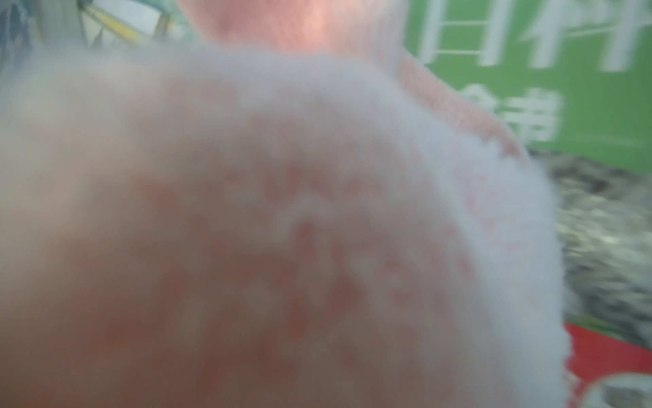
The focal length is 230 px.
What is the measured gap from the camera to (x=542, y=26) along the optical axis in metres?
0.094

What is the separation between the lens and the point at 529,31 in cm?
9.5

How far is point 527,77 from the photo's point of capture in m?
0.096

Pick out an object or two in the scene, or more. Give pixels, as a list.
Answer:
- cloth (282, 211)

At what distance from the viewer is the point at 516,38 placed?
0.096 metres

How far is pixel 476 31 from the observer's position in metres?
0.100

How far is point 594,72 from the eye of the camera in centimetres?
8.8
